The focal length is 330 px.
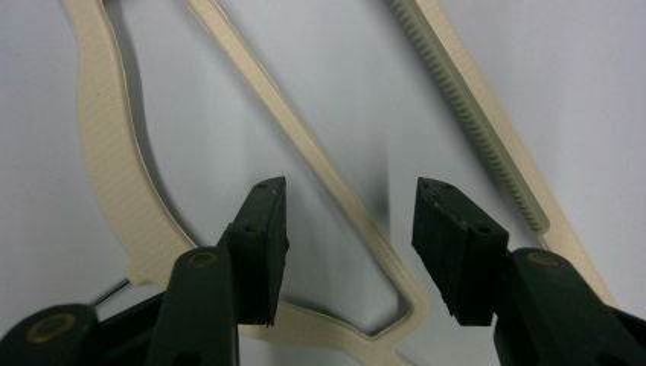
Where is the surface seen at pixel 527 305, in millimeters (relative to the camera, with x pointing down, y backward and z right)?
(21, -56, 35)

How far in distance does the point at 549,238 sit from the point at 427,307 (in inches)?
2.03

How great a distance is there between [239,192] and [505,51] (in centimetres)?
10.3

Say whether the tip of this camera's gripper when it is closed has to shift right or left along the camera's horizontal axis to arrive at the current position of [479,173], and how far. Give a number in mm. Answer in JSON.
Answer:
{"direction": "right", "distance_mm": 47}

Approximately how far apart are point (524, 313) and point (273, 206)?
54mm

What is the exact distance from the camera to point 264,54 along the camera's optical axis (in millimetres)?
106

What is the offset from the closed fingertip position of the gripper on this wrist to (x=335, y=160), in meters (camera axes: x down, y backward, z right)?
(-0.014, 0.000, -0.004)

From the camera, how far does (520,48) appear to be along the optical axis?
11.5 cm

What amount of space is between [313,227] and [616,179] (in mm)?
116

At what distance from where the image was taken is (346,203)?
4.49 inches

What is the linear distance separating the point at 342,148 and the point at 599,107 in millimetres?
97

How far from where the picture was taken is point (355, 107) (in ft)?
0.363

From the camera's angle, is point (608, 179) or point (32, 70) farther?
point (608, 179)

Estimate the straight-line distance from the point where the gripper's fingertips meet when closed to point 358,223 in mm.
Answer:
9

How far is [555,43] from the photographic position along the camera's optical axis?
0.381 feet

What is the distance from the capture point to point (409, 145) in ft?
0.374

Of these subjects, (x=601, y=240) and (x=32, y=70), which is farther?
(x=601, y=240)

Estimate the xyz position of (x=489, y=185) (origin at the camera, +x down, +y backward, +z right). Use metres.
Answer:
(0.001, -0.119, 0.060)

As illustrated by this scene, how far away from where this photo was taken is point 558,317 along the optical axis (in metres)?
0.051

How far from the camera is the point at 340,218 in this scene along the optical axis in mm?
115

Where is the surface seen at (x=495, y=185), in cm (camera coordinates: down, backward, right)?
(0.1, -11.9, 6.3)

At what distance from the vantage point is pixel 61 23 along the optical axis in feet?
0.324

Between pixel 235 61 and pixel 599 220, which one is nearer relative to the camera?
pixel 235 61

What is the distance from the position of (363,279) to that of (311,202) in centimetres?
3.4

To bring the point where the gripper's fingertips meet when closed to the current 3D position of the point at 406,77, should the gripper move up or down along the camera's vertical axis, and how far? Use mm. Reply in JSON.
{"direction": "up", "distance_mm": 42}
